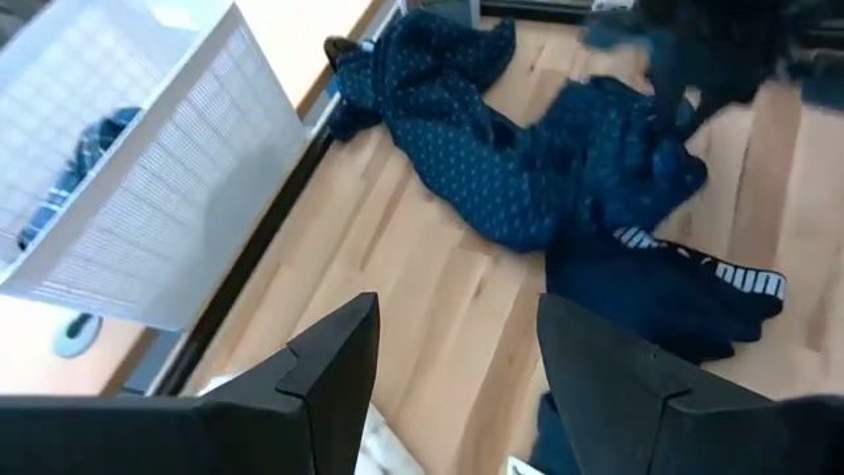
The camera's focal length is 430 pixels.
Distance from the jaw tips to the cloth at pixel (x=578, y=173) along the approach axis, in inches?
14.2
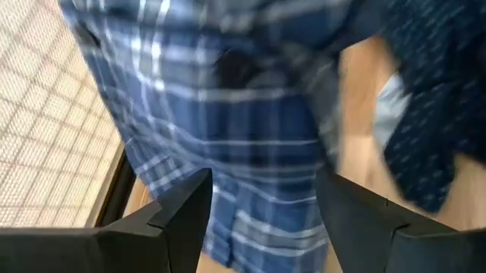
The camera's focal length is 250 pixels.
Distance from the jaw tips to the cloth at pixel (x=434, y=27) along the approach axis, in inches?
6.7
